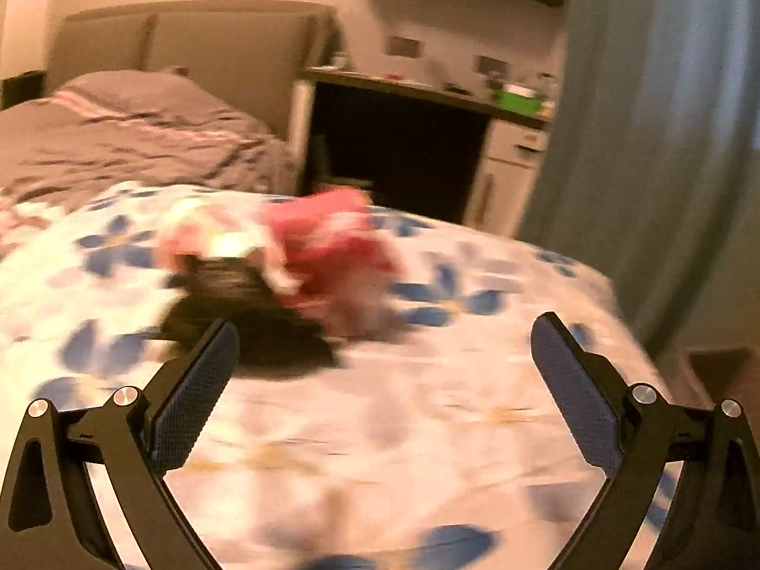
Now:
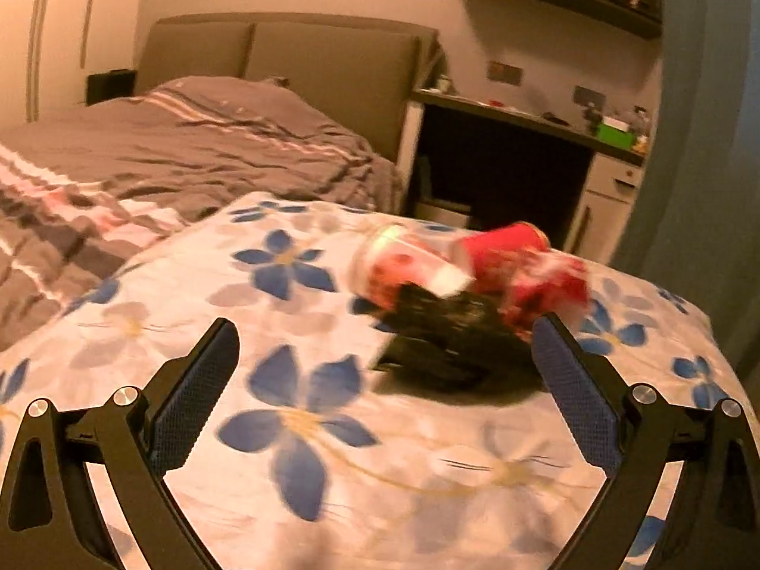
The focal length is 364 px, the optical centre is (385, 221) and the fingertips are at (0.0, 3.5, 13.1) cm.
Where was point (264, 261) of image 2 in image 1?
[97, 244]
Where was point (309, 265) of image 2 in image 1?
[135, 245]
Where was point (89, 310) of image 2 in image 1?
out of view
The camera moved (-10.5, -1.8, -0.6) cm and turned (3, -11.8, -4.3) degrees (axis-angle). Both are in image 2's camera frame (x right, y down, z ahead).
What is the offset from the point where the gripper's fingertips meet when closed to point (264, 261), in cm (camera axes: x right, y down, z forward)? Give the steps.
Same point in image 1: (97, 244)
Lens distortion: too large to triangulate
Estimated depth ≈ 33.0 cm
Right of the camera ≈ -11.5 cm
Down from the camera ≈ 3.8 cm
From the fingertips = (right, down, depth) − fingertips = (-11.5, 3.8, 33.0) − (0.0, 3.5, 13.1) = (-11.5, 0.3, 19.9) cm
Would closing now pinch that exact spot? no
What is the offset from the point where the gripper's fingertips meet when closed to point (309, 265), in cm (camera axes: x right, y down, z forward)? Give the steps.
Same point in image 1: (135, 245)
Lens distortion: too large to triangulate
Estimated depth ≈ 34.4 cm
Right of the camera ≈ -7.4 cm
Down from the camera ≈ 4.2 cm
From the fingertips = (right, down, depth) − fingertips = (-7.4, 4.2, 34.4) − (0.0, 3.5, 13.1) = (-7.4, 0.7, 21.3) cm
Would closing now pinch that exact spot? no
